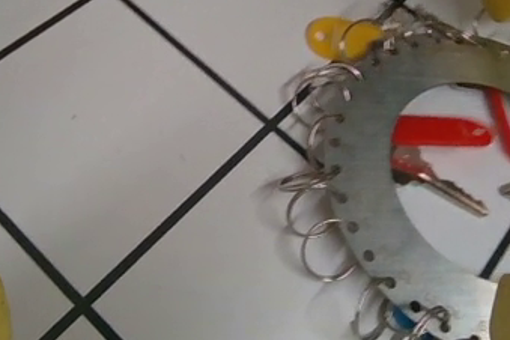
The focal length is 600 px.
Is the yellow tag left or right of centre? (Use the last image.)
Right

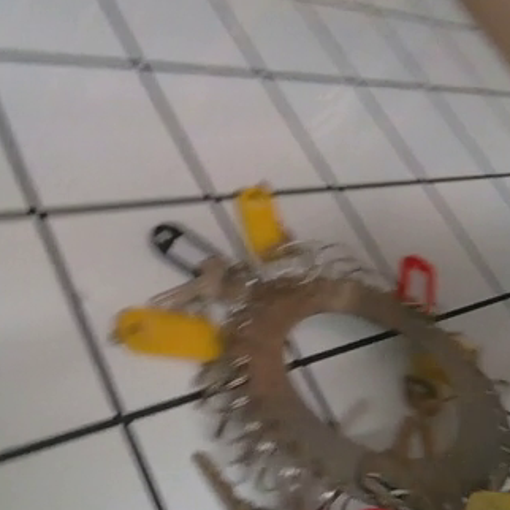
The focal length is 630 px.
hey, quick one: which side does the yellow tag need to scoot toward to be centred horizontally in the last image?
Right

